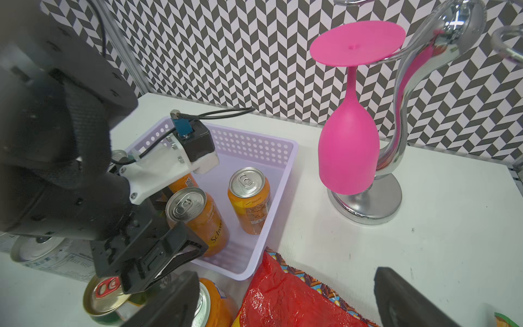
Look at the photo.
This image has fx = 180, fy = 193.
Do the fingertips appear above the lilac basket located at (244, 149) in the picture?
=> no
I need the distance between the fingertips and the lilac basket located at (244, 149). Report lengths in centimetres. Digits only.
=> 34
